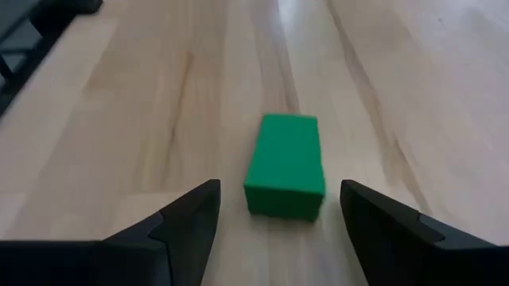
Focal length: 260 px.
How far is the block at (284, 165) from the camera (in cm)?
10.2
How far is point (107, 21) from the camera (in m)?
0.22
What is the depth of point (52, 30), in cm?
22.0
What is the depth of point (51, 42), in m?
0.21
